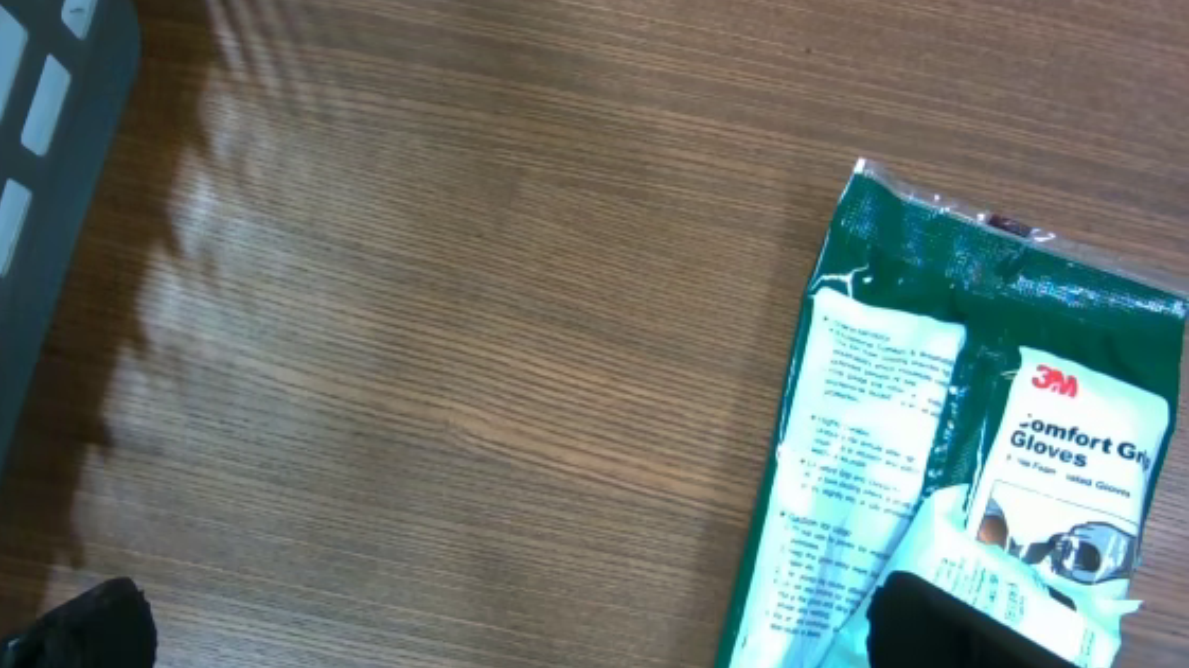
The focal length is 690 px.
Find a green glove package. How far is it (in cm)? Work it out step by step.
Pixel: (984, 382)
Edges: (769, 454), (1137, 547)
Size in the image = √((1137 − 769)² + (547 − 454)²) = 380 px
Physical size ≈ 12.9 cm
Distance from the camera = focal length × physical size ÷ size in the image = 690 × 12.9 ÷ 380 = 23.4 cm
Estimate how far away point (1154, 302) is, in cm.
24.6
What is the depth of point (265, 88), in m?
0.248
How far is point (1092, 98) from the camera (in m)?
0.255
